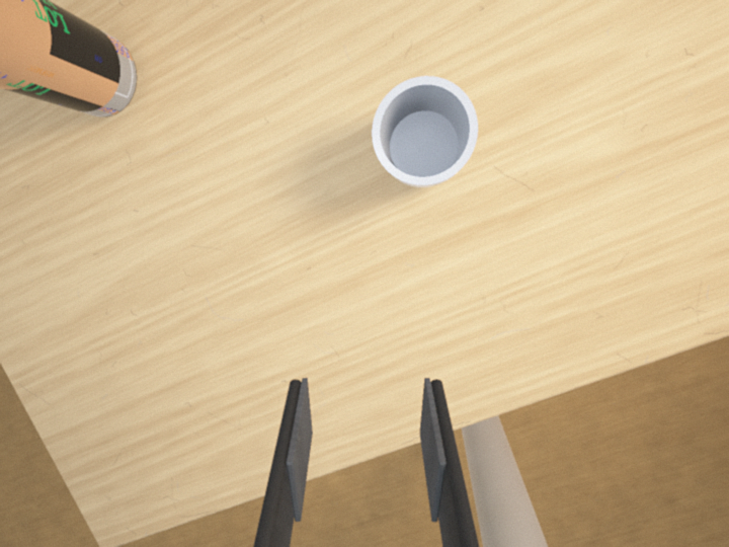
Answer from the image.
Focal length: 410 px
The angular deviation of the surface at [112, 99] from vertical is 0 deg.
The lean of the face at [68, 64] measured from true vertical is 0 deg.
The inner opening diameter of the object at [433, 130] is 45 mm.
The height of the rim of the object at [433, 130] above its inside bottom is 48 mm.
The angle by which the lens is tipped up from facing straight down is 11 deg.
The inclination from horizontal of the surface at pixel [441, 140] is 0 deg.
